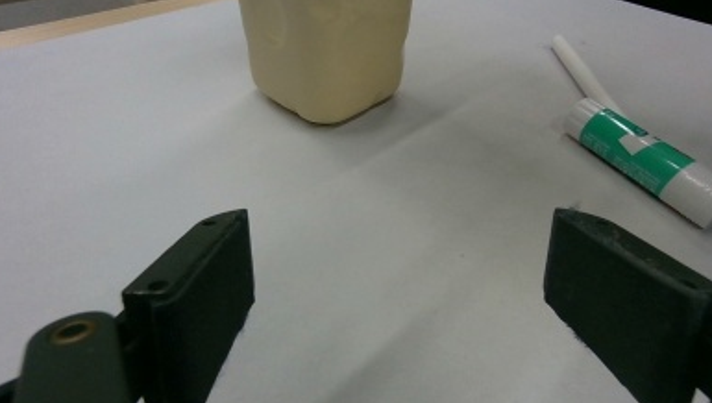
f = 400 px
> How far back from the lens is the spot at (87, 250)?
[a] 183 millimeters [b] 101 millimeters
[a]
> How far back from the lens is the spot at (481, 311)?
[a] 343 millimeters [b] 168 millimeters
[b]
> How far back from the lens is the spot at (76, 233)?
[a] 190 millimeters [b] 45 millimeters [c] 73 millimeters [d] 118 millimeters
[a]
> How far back from the lens is the spot at (707, 74)?
[a] 482 millimeters [b] 337 millimeters
[b]
> How far back from the lens is the spot at (97, 36)?
[a] 344 millimeters [b] 75 millimeters [c] 735 millimeters [d] 161 millimeters
[a]
